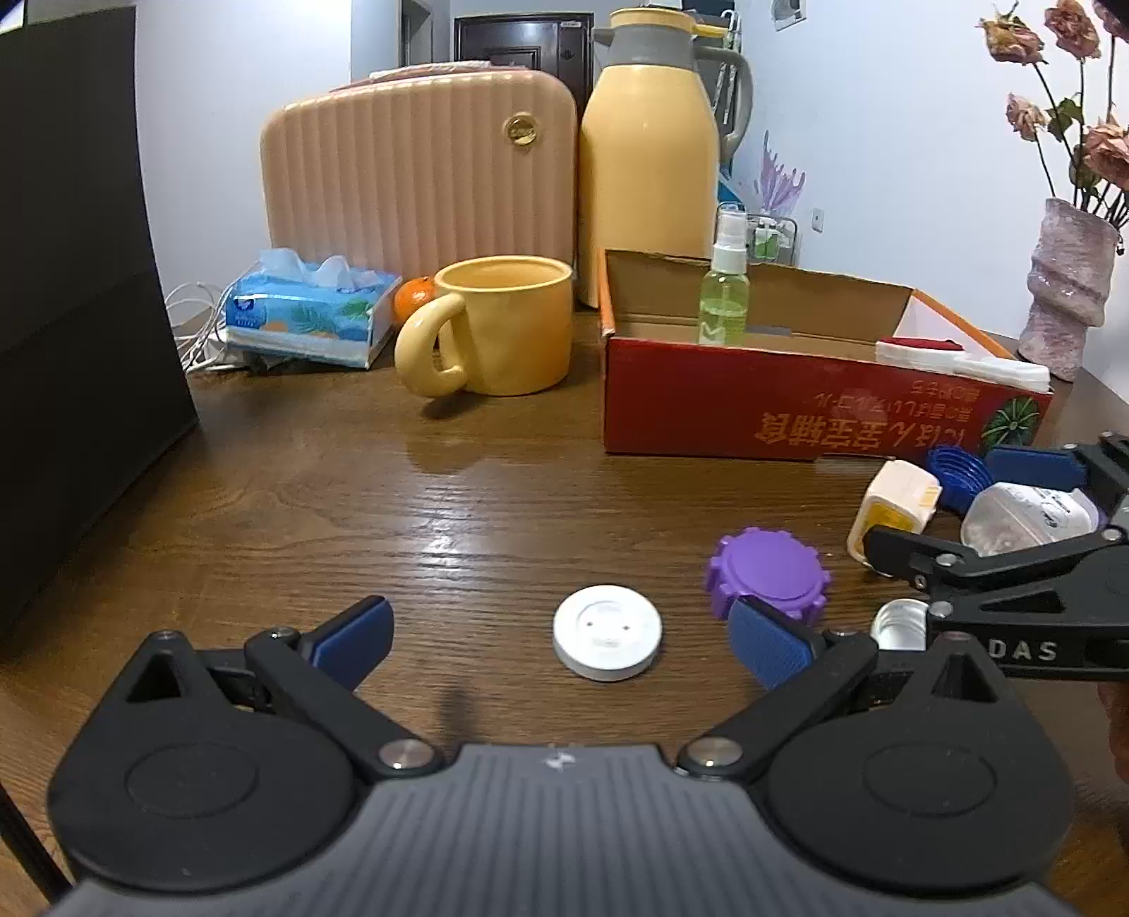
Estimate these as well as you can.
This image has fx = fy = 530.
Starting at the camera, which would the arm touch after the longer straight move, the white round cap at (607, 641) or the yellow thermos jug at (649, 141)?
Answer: the yellow thermos jug
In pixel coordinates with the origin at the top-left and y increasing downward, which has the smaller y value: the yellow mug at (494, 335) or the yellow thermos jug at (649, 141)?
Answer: the yellow thermos jug
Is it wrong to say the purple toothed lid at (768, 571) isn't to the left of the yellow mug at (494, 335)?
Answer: no
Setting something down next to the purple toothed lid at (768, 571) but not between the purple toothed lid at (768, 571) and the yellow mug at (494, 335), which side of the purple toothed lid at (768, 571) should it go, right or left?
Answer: right
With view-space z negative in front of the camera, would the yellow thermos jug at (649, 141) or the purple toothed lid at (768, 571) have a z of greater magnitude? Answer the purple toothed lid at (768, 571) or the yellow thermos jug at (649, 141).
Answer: the yellow thermos jug
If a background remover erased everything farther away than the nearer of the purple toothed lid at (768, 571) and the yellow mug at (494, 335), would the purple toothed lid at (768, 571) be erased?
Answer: no
